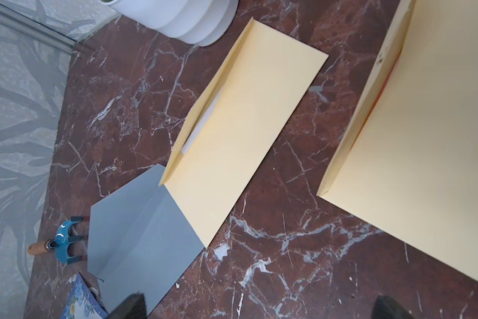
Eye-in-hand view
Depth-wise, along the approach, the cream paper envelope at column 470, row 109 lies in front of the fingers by 0.103 m.
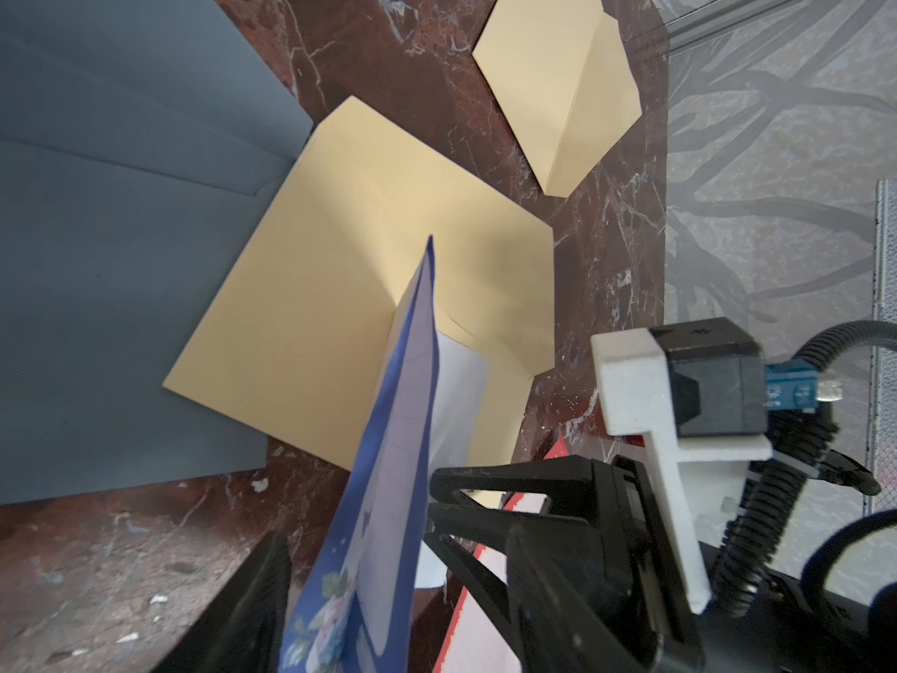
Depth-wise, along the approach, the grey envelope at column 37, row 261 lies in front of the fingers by 0.033 m.
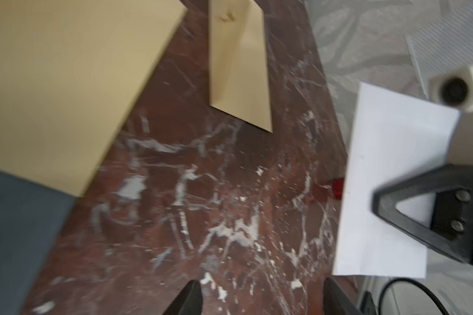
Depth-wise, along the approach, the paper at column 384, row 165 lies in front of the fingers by 0.074 m.
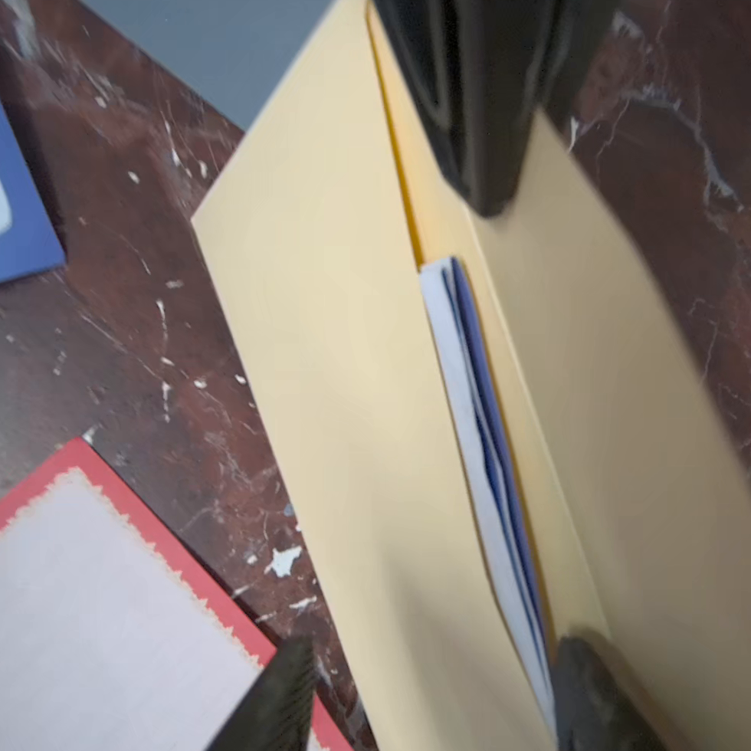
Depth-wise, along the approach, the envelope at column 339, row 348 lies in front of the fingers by 0.057 m.
